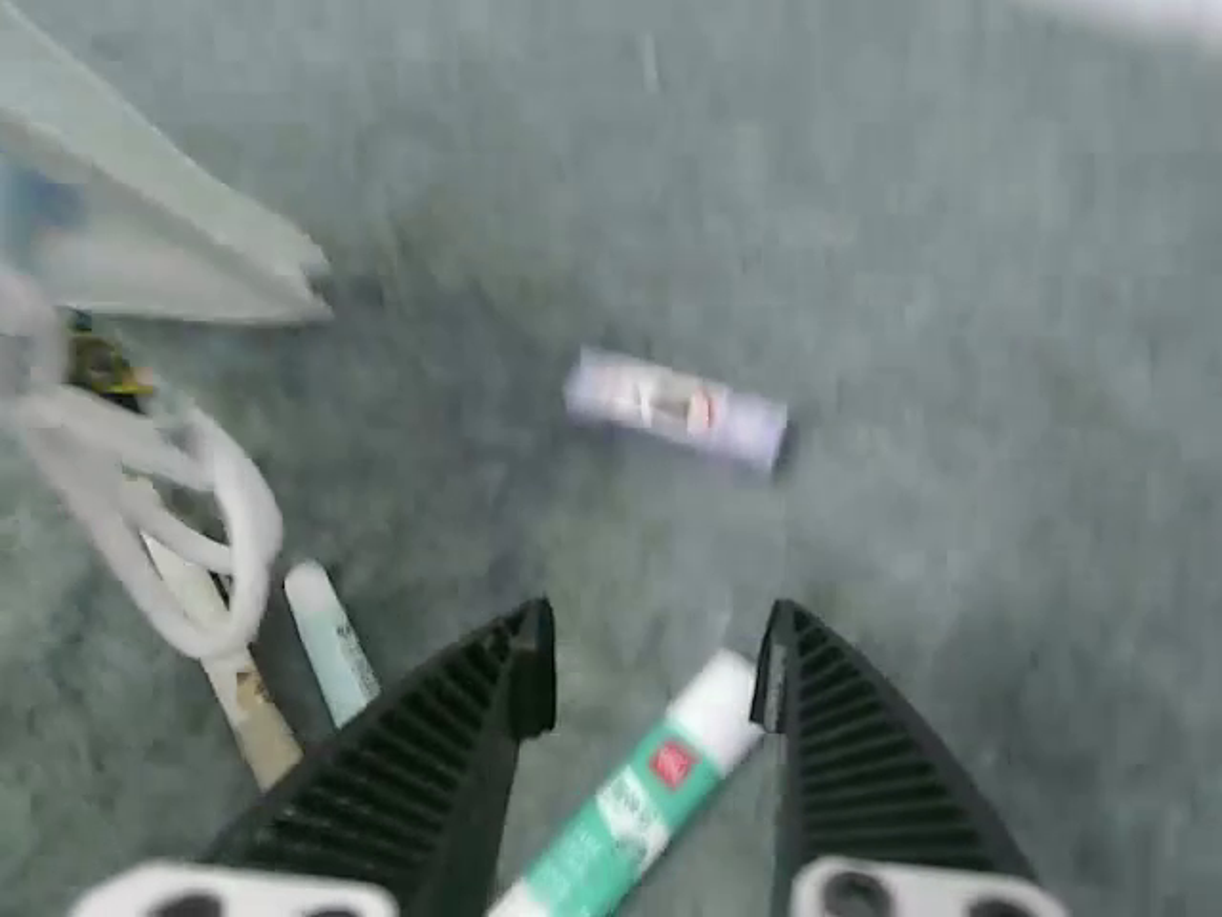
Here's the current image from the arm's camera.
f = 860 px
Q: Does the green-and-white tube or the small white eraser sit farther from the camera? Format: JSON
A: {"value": "small white eraser"}
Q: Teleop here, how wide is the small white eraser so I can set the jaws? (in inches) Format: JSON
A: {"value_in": 0.8}
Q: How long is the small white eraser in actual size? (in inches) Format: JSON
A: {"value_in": 2.6}
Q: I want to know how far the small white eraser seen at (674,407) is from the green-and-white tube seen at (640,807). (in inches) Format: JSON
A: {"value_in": 4.2}
